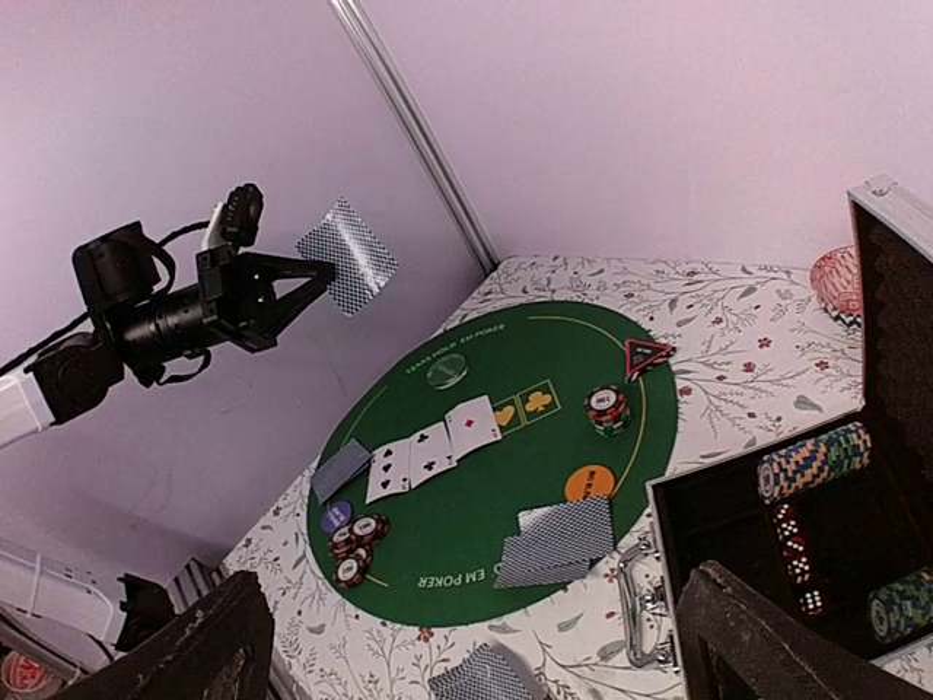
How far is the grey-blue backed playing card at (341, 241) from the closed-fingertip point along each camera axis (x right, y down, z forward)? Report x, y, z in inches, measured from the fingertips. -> (-4.2, -5.5, 11.9)
